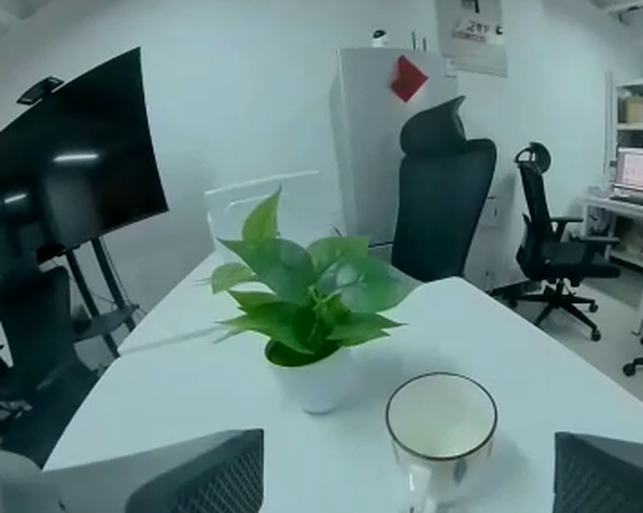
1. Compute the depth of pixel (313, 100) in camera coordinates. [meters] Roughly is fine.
1.53m.
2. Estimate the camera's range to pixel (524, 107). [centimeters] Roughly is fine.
141cm.
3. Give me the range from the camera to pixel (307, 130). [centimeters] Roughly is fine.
158cm.
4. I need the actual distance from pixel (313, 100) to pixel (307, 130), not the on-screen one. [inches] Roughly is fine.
7in.
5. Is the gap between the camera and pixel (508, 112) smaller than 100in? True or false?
True.
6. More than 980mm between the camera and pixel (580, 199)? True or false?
True.
